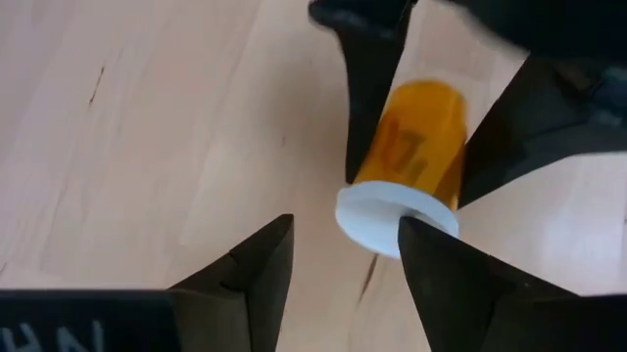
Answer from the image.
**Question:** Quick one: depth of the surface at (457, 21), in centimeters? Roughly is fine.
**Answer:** Roughly 20 centimeters.

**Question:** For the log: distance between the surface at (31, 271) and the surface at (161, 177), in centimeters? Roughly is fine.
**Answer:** 7 centimeters or so.

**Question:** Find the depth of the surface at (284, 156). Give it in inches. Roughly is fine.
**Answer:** About 7 inches.

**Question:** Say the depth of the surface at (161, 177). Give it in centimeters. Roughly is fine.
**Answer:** 16 centimeters from the camera.

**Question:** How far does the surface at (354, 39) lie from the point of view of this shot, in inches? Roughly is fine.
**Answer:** The depth is 4 inches.

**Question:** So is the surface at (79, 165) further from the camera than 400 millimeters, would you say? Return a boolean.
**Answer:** false

